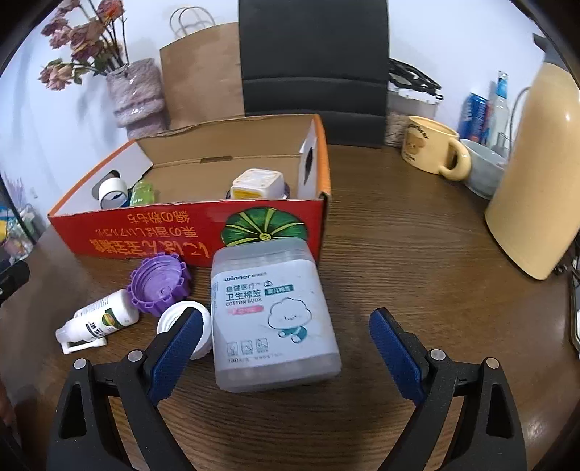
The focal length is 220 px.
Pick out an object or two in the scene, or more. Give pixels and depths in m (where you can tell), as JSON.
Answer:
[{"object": "purple lid", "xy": [159, 286], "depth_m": 0.156}, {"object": "red cardboard box", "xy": [152, 236], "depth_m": 0.154}, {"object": "cream thermos jug", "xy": [536, 174]}, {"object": "white cap", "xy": [204, 336]}, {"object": "bowl", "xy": [484, 170]}, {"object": "yellow mug", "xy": [431, 148], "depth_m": 0.269}]

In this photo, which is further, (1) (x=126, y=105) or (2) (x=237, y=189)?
(1) (x=126, y=105)

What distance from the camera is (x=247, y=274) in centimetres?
12.0

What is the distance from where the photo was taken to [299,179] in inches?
10.53

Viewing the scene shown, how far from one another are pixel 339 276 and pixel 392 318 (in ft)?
0.258

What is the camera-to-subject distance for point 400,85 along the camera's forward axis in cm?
26.6

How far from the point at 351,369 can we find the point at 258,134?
31.7 cm

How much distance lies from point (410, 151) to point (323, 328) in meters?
0.337

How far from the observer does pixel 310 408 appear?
4.08 inches

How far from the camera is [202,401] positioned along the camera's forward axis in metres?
0.106

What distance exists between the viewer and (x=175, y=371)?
2.87 inches

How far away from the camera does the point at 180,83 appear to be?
344 millimetres

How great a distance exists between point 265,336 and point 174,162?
0.365 meters

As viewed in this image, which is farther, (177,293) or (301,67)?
(301,67)

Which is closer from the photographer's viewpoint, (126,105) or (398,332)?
(398,332)

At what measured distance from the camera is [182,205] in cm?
12.8

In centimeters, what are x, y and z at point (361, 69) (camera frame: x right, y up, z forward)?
(12.2, 29.0, 26.4)

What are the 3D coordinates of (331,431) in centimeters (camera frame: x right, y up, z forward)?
(2.5, -10.6, 9.2)
